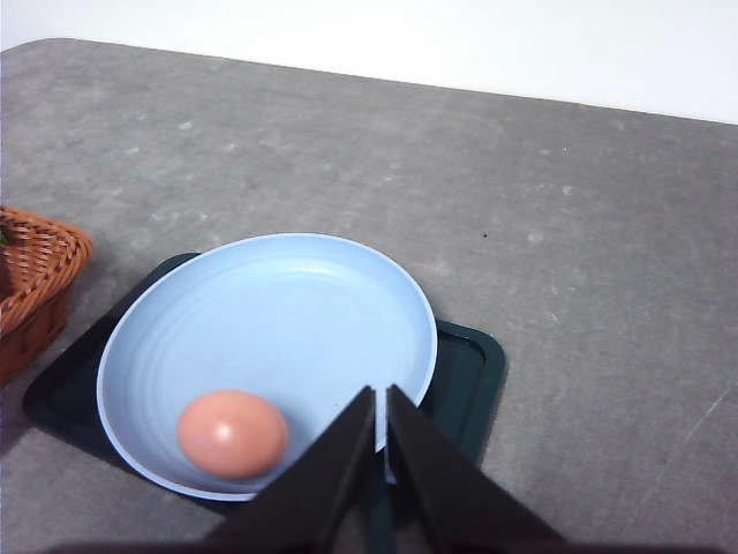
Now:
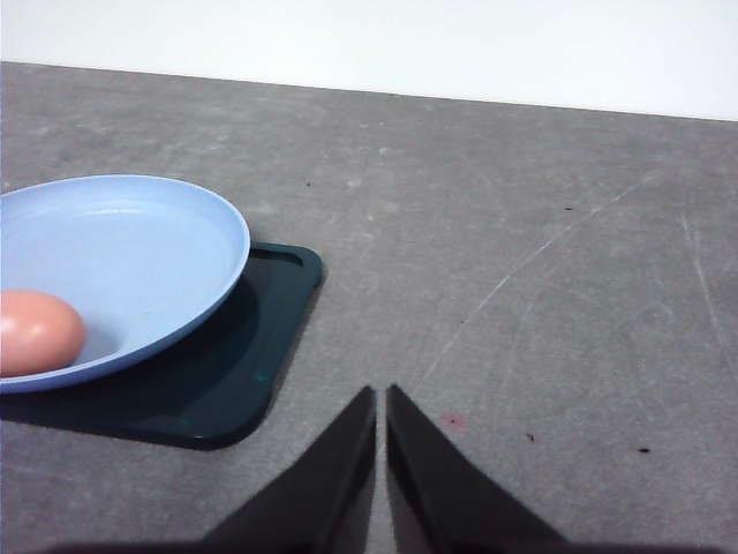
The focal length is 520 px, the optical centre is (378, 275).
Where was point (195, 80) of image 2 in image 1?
[367, 82]
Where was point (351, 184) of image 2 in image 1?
[532, 238]
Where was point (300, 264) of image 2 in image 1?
[482, 358]
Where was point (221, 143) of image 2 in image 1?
[395, 172]
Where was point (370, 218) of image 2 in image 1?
[555, 291]
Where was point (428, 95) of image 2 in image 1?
[620, 107]
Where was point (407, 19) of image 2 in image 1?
[609, 24]
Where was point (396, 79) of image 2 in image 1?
[584, 88]
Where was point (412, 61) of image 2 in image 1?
[607, 70]
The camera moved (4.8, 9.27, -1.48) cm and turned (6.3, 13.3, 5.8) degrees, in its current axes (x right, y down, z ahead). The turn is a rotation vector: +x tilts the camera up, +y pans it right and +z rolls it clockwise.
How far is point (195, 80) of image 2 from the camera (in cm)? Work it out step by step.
In image 1: (367, 82)
Lens distortion: small
With the camera's turn undone = (367, 82) rotated by (-6.3, -13.3, -5.8) degrees = (229, 147)
Parallax in y = 147 − 80 = 67 px
Pixels from centre = 147 − 275 = -128 px
Depth = (focal length × move down − pixels from centre × move ahead) ÷ parallax = (520 × 9.27 − (-128) × (-1.48)) ÷ 67 = (4820.4 − 189.44) ÷ 67 = 4630.96 ÷ 67 = 69.1 cm
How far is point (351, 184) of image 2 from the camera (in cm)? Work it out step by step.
In image 1: (532, 238)
Lens distortion: small
With the camera's turn undone = (532, 238) rotated by (-6.3, -13.3, -5.8) degrees = (405, 287)
Parallax in y = 287 − 184 = 103 px
Pixels from centre = 287 − 275 = 12 px
Depth = (focal length × move down − pixels from centre × move ahead) ÷ parallax = (520 × 9.27 − 12 × (-1.48)) ÷ 103 = (4820.4 − (-17.76)) ÷ 103 = 4838.16 ÷ 103 = 47.0 cm
